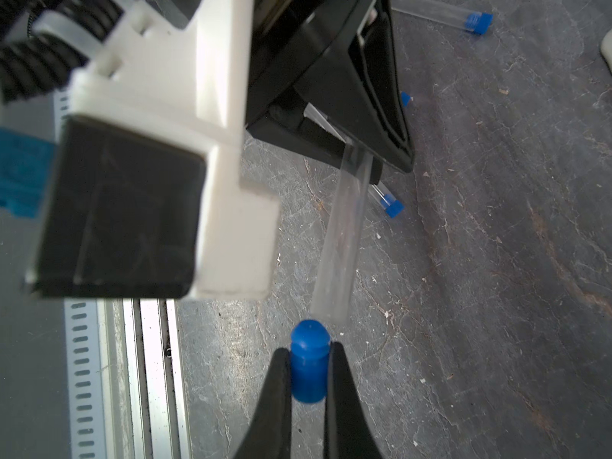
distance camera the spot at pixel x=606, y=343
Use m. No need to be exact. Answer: It's about 0.24 m away.
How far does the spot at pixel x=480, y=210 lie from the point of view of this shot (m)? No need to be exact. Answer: 0.26 m, roughly.
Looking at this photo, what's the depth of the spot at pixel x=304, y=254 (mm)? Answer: Maybe 266 mm.
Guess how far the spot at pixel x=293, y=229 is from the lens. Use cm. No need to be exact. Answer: Its depth is about 27 cm.
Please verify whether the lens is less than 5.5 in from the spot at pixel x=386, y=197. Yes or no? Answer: No.
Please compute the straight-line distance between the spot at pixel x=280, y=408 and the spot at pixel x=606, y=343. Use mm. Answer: About 333 mm, straight-line.
